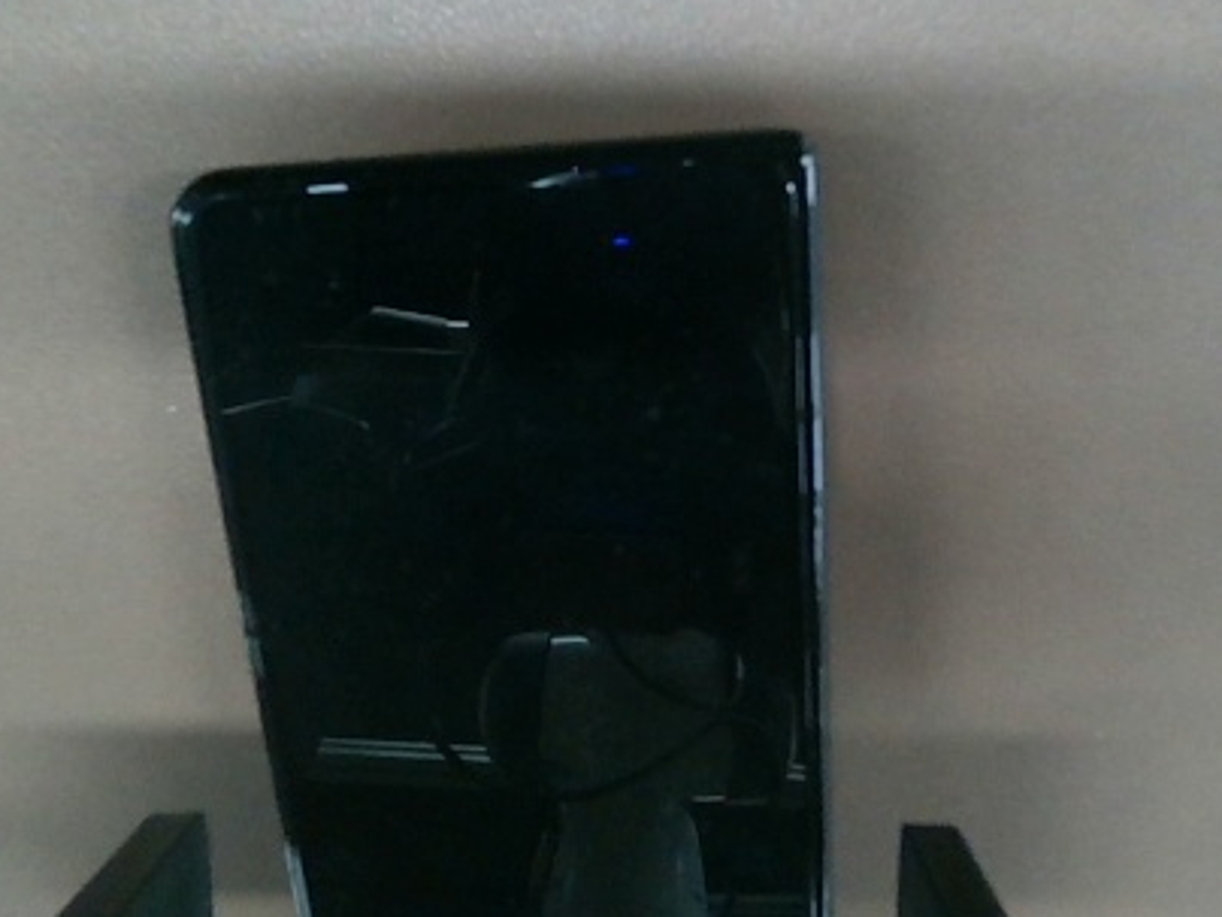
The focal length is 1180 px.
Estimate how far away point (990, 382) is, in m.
0.142
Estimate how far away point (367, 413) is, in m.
0.126
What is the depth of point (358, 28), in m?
0.129
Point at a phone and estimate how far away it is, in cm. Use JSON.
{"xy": [509, 382], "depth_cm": 12.4}
